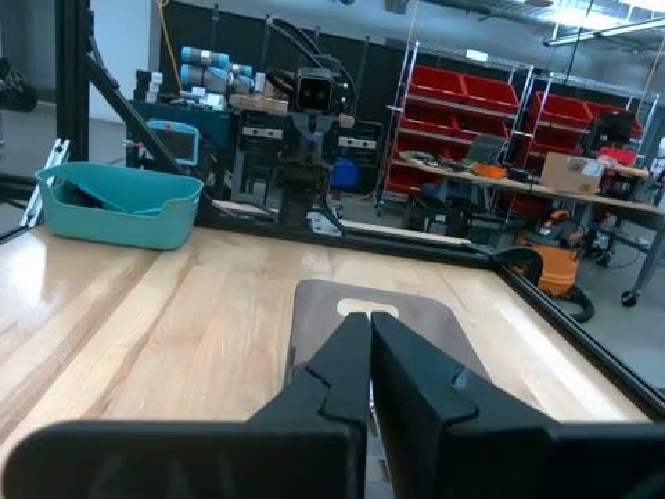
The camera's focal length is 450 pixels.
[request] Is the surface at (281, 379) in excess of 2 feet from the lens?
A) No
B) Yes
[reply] A) No
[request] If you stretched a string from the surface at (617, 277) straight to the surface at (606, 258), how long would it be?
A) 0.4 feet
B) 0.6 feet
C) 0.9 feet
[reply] B) 0.6 feet
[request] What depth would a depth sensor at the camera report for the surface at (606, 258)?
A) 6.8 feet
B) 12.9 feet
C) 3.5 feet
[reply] B) 12.9 feet
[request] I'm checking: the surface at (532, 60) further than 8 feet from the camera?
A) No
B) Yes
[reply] B) Yes
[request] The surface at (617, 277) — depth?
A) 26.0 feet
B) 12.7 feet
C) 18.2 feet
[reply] B) 12.7 feet
